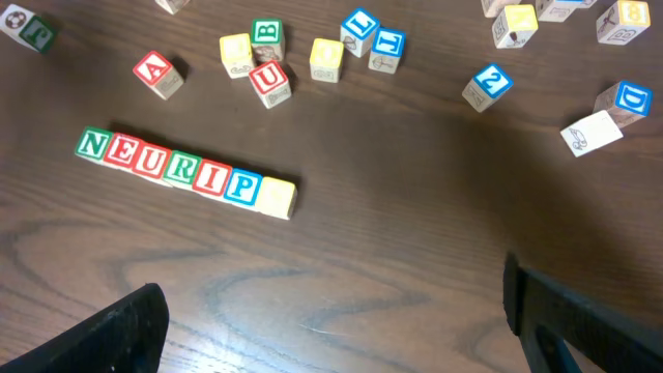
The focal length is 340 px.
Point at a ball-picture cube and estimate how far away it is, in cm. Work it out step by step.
Position in the image: (491, 82)
Endpoints: (476, 76), (498, 99)
Apparent size = √((498 − 476)² + (99 − 76)²) = 32 px
Real size ≈ 3.1 cm
Distance = focal length × real size ÷ apparent size = 340 × 3.1 ÷ 32 = 32.9 cm
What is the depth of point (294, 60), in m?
0.364
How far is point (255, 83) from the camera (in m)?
0.324
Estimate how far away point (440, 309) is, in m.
0.304
